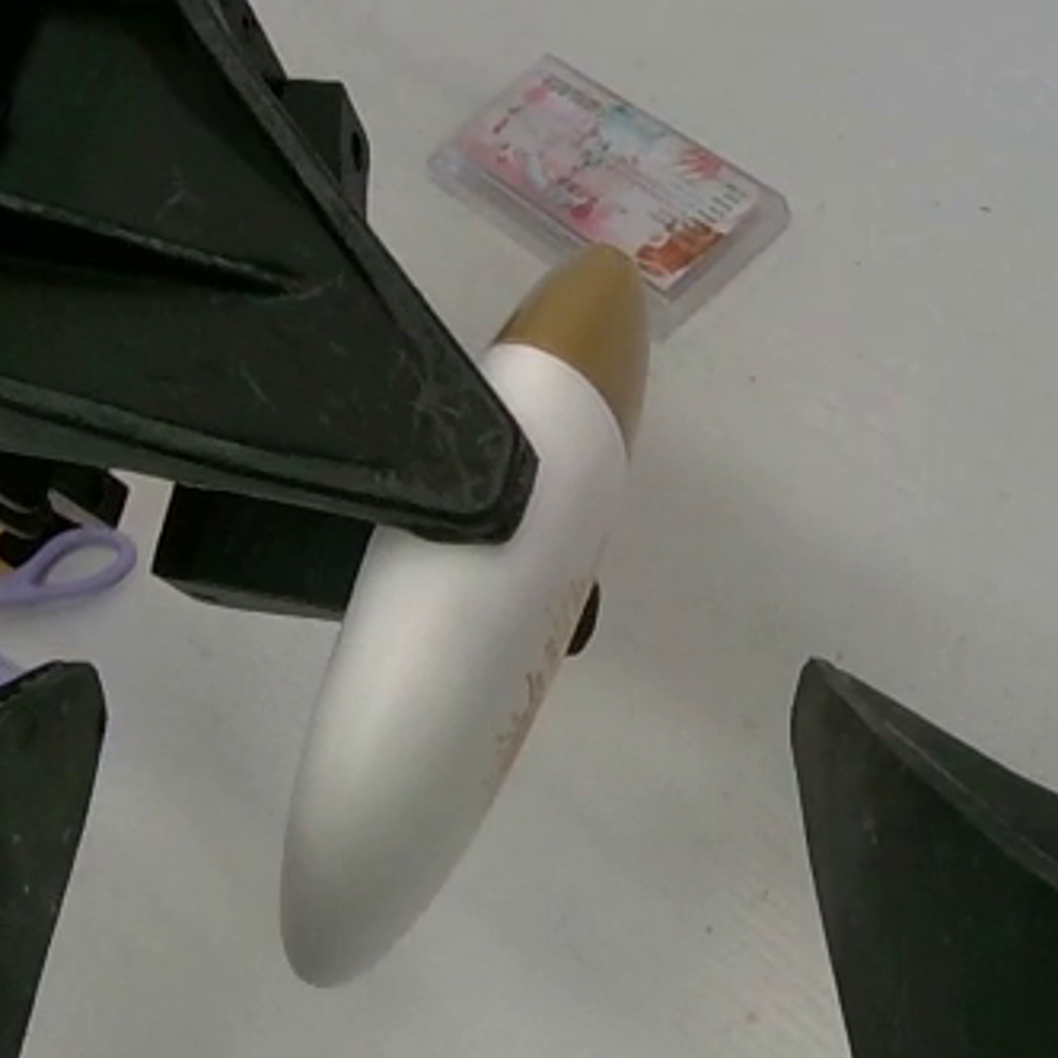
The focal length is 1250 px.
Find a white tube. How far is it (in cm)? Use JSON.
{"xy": [447, 623], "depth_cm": 13.8}
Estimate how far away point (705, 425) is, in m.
0.392
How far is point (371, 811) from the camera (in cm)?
13.8
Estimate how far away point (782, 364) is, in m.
0.396
